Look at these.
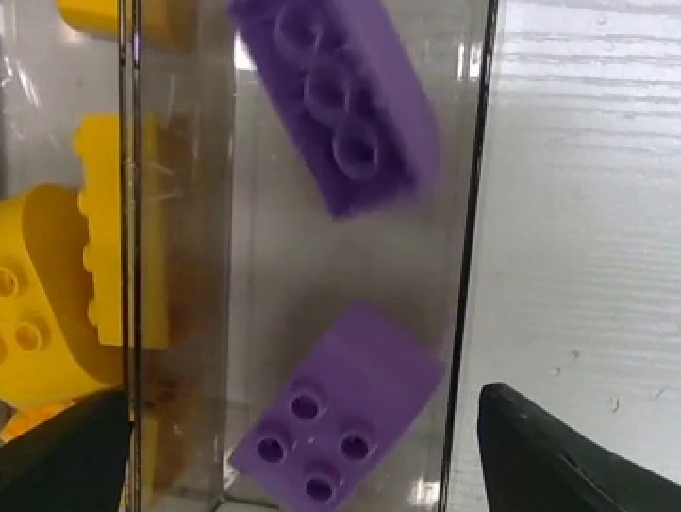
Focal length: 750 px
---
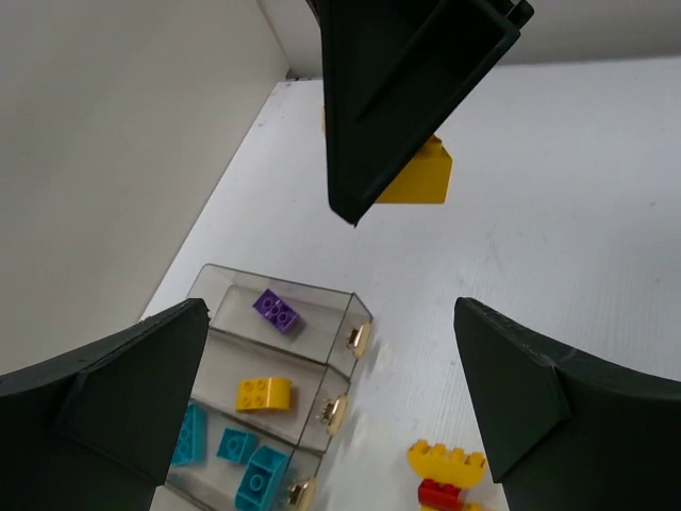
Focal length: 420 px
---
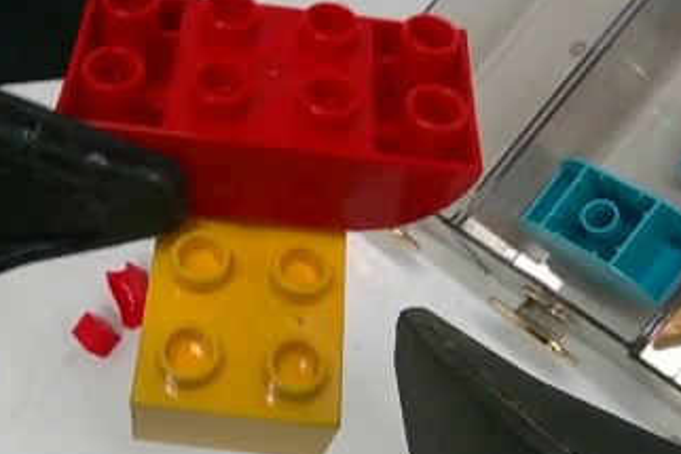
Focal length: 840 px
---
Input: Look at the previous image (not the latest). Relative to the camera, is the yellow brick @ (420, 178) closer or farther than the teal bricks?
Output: Closer
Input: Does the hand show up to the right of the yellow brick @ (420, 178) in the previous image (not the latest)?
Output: No
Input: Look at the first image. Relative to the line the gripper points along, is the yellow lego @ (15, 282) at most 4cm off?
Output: No
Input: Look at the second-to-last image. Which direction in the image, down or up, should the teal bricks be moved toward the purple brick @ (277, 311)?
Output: Up
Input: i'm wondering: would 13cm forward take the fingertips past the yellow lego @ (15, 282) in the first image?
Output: Yes
